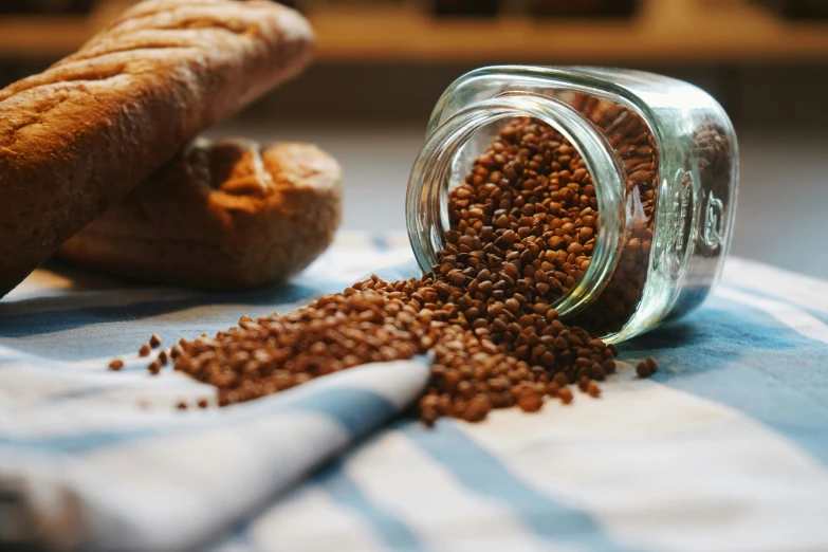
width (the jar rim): 0.081 m
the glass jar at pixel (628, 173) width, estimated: 0.095 m
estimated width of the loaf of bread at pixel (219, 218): 0.070 m
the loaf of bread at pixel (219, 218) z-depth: 0.623 m
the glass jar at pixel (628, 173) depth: 0.516 m
